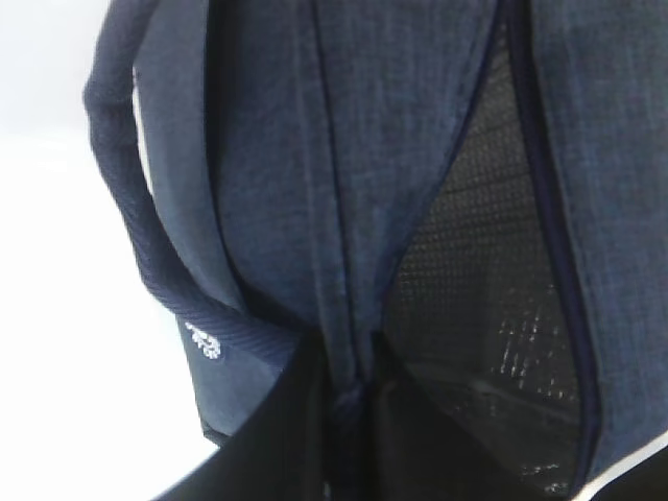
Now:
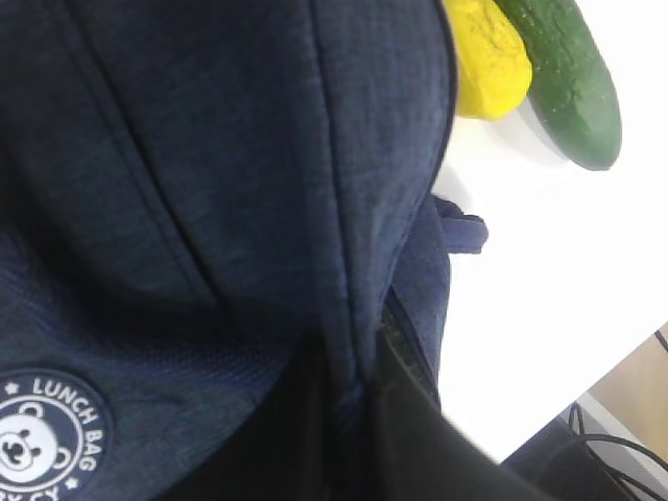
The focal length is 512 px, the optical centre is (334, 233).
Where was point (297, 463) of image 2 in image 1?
on the gripper
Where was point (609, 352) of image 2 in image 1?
out of view
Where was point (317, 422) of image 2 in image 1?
on the gripper
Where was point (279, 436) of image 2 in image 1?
on the gripper
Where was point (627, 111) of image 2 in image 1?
out of view
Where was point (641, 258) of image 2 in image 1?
out of view
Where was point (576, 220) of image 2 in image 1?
out of view
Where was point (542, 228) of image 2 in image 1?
out of view
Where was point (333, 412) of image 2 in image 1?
on the gripper
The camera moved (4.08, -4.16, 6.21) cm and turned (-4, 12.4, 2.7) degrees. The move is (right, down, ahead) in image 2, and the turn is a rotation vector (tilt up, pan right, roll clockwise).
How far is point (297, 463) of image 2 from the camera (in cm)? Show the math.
Same point in image 1: it moves with the camera, so can't triangulate
Depth: about 6.9 cm
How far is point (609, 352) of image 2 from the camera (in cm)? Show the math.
Same point in image 1: out of view, so can't triangulate
Depth: about 32.1 cm
